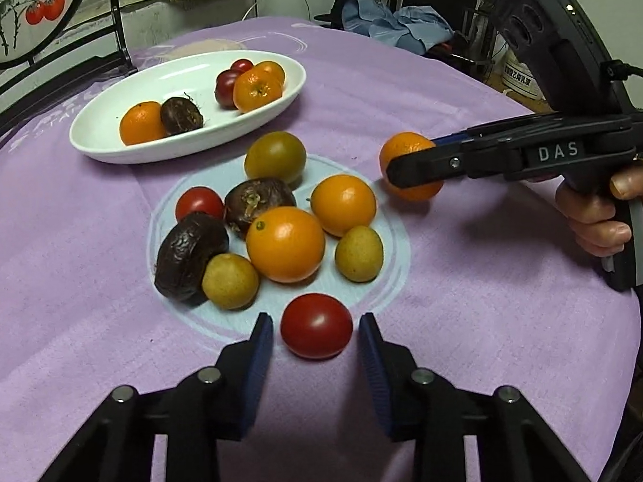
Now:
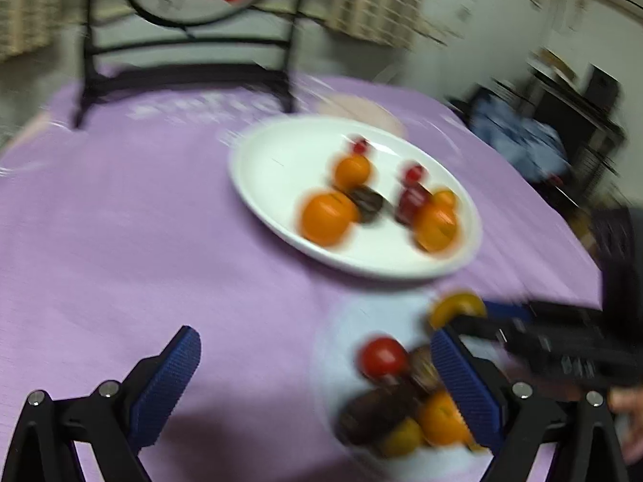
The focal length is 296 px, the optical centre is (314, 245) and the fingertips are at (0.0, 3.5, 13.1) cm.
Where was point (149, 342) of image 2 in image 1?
[29, 289]
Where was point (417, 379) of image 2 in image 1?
[242, 216]
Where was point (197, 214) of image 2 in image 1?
[56, 184]
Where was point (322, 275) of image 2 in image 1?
[150, 174]
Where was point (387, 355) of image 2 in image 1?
[190, 200]
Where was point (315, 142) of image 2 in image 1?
[147, 87]
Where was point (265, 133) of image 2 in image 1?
[99, 100]
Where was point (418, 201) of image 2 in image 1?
[232, 79]
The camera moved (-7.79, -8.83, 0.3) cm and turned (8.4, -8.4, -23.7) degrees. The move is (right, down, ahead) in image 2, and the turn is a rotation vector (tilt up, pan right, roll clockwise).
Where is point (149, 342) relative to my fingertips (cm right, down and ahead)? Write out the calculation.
Same point in image 1: (29, 289)
Lens distortion: too large to triangulate
Depth ≈ 15.7 cm
Right of the camera ≈ -10.3 cm
Down from the camera ≈ 6.1 cm
Offset = (right, down, depth) − fingertips = (-10.3, 6.1, 15.7) − (0.0, 3.5, 13.1) = (-10.3, 2.6, 2.6) cm
Between the fingers? no
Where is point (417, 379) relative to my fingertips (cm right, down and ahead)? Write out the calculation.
Same point in image 1: (242, 216)
Lens distortion: too large to triangulate
Depth ≈ 16.5 cm
Right of the camera ≈ 6.5 cm
Down from the camera ≈ 8.5 cm
Offset = (right, down, depth) − fingertips = (6.5, 8.5, 16.5) − (0.0, 3.5, 13.1) = (6.5, 5.0, 3.4) cm
Between the fingers? no
